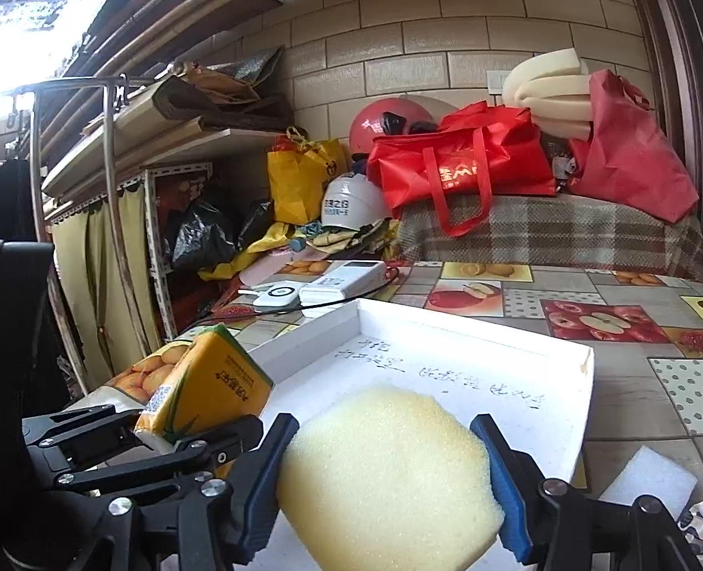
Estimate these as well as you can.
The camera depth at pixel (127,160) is 82 centimeters.
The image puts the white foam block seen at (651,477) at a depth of 11 centimeters.
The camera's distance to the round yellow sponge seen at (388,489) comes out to 8 centimeters.
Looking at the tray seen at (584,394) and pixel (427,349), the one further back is pixel (427,349).
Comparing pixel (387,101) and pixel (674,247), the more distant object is pixel (387,101).
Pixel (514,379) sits 26 centimeters from the camera.
